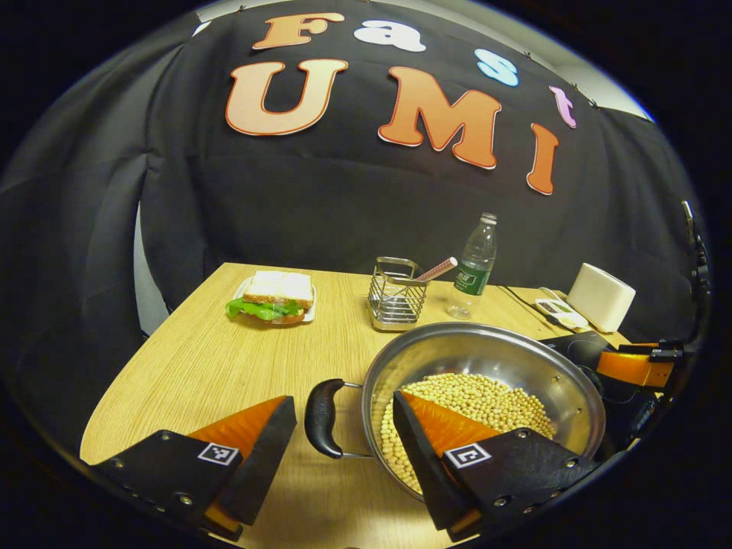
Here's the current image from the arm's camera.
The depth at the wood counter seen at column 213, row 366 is 22 cm.
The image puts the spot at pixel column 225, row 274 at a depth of 46 cm.
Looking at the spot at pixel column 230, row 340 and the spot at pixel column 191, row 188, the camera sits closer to the spot at pixel column 230, row 340.
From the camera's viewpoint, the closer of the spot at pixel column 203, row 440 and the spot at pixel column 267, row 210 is the spot at pixel column 203, row 440.
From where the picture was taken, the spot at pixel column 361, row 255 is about 68 cm away.
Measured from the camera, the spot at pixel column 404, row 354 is 24 cm away.
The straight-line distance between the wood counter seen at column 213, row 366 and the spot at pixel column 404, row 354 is 22 cm.
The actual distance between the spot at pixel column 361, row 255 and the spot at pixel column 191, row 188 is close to 55 cm.
